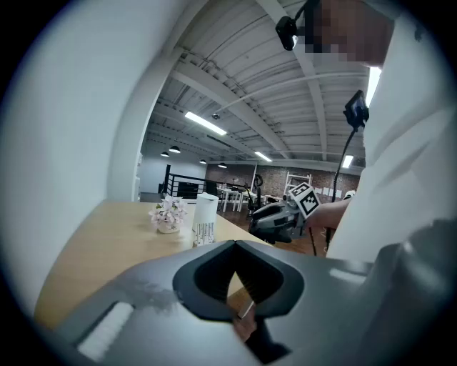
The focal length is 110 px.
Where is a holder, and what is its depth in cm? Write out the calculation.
Position in the image: (203, 231)
Edges: (195, 234), (214, 233)
Size in the image = sqrt((214 - 195)^2 + (234 - 233)^2) = 19 px
Physical size: about 8.5 cm
Distance = focal length * physical size / size in the image = 110 * 8.5 / 19 = 49.2 cm
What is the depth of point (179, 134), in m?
4.188
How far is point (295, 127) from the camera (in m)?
2.611
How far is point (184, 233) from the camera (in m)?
0.542
